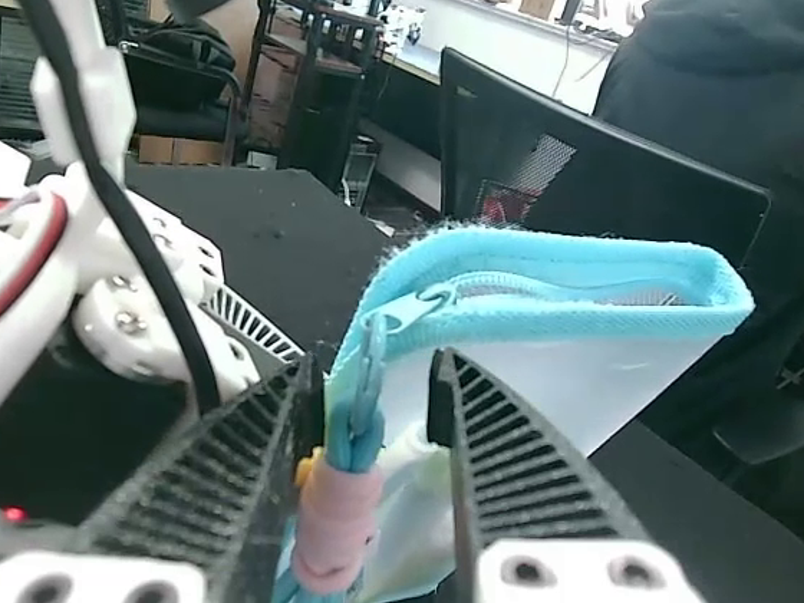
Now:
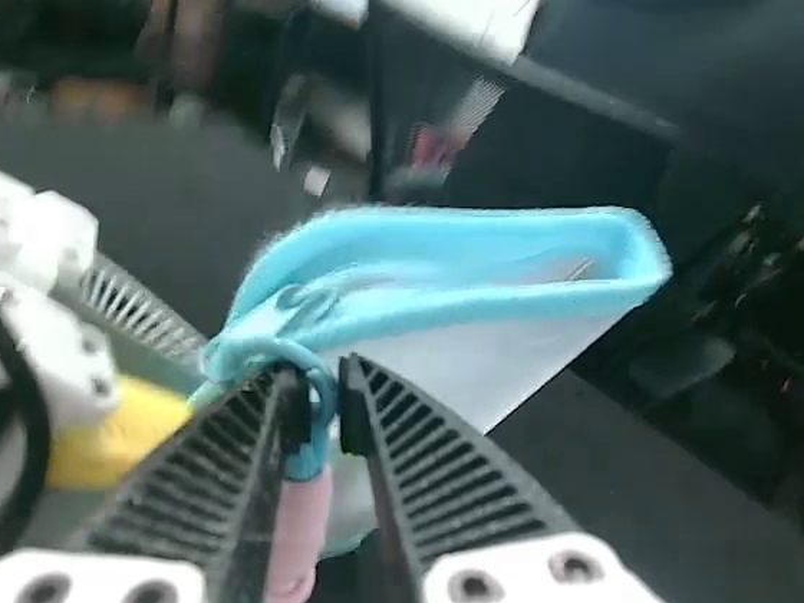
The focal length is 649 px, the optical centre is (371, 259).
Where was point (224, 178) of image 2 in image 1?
[306, 224]
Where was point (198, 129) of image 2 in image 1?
[283, 175]
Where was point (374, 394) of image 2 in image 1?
moved
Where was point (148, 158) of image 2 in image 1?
[236, 203]
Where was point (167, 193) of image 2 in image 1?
[253, 236]
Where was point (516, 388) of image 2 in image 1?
moved
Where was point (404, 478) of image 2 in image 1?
on the gripper
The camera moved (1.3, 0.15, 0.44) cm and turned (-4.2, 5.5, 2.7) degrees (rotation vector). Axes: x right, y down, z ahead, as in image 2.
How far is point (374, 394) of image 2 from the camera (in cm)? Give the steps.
Same point in image 1: it moved, so can't triangulate
Depth by eye ≈ 12.5 cm
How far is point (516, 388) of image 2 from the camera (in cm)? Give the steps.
Same point in image 1: it moved, so can't triangulate
Depth by eye ≈ 19.6 cm
